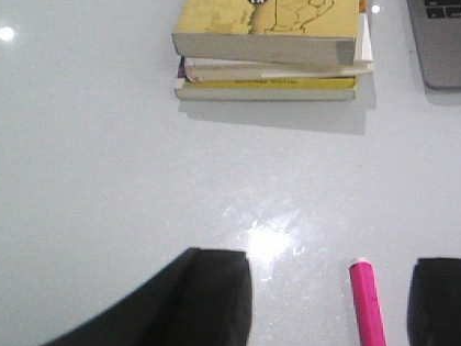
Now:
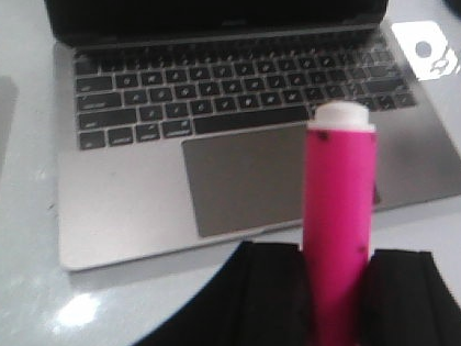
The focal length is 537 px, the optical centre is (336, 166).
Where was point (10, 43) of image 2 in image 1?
out of view
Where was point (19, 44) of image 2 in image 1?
out of view
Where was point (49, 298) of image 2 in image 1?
[416, 104]
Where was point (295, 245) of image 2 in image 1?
on the gripper
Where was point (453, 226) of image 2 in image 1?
out of view
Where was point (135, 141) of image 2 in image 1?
out of view
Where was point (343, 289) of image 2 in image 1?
out of view
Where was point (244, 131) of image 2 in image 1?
out of view
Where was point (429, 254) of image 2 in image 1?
on the gripper
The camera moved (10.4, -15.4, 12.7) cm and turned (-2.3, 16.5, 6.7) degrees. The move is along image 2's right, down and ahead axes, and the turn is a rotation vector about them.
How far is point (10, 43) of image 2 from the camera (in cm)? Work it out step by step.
In image 1: out of view, so can't triangulate
Depth ≈ 45.2 cm
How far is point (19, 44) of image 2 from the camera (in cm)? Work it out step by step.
In image 1: out of view, so can't triangulate
Depth ≈ 45.2 cm
